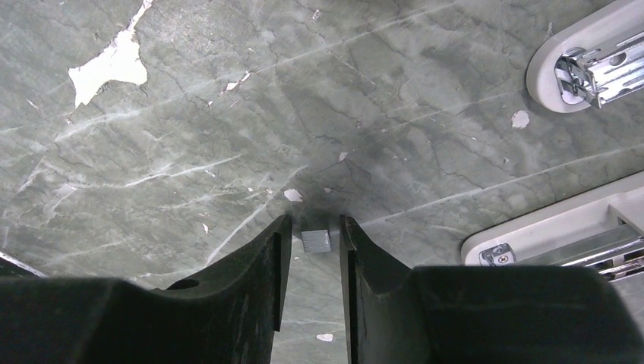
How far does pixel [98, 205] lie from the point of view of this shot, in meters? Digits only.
0.149
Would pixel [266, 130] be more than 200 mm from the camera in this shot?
No.
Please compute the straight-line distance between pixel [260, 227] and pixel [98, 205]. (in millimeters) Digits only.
74
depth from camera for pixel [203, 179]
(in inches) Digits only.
5.5
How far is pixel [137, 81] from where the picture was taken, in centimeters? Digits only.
11.8
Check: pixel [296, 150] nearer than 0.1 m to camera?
No.
